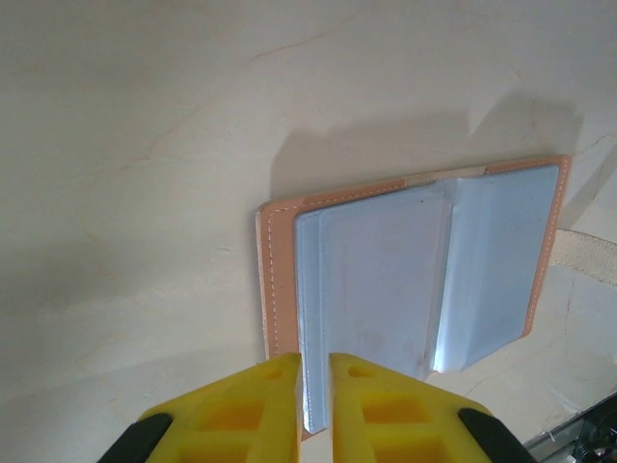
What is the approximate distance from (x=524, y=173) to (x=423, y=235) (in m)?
0.06

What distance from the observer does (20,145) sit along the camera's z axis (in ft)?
0.28

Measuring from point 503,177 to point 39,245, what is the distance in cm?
16.4

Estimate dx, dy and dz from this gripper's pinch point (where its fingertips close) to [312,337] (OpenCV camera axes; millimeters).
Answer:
(0, 3, 43)

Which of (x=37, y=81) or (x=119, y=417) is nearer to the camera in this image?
(x=37, y=81)

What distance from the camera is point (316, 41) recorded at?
0.11m

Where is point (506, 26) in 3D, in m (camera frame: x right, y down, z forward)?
(0.075, -0.078, 0.143)

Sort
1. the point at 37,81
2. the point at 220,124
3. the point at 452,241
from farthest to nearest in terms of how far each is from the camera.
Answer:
the point at 452,241 > the point at 220,124 > the point at 37,81

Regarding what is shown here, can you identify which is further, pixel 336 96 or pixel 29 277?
pixel 336 96

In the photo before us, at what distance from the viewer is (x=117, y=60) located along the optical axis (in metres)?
0.09

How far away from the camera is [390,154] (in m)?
0.14

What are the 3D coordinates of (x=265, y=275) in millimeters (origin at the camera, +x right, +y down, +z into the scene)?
(-14, 14, 123)

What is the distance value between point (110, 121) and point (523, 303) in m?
0.20

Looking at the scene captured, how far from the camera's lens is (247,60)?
10.4 cm

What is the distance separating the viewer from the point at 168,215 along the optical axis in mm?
108

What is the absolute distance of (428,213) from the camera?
0.462 feet

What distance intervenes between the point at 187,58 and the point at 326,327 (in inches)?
3.82

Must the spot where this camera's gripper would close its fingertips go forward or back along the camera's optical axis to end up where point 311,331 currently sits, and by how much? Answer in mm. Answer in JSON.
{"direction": "forward", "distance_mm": 42}

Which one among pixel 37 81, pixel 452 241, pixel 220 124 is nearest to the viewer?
pixel 37 81

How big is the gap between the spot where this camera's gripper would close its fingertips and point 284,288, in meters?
0.04

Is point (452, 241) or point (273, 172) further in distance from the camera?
point (452, 241)

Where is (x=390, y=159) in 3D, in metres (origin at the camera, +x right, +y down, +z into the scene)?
(0.030, -0.026, 0.138)

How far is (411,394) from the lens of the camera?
7.0 centimetres

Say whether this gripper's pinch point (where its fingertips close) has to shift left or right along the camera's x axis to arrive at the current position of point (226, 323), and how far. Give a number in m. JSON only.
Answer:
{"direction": "left", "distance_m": 0.030}

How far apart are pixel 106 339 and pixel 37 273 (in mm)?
27

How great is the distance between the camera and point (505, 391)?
0.793 ft
